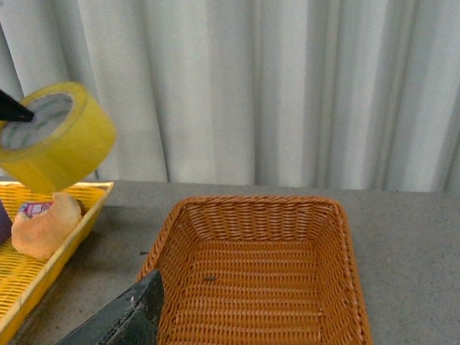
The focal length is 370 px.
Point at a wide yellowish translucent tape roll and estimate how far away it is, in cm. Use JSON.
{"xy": [49, 152], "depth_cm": 30.4}
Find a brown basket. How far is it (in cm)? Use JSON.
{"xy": [264, 334], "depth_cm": 41.1}
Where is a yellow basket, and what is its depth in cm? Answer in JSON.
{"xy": [16, 280], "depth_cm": 49.0}
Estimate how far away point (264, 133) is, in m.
0.699
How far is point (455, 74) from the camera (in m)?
0.593
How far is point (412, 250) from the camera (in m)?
0.556
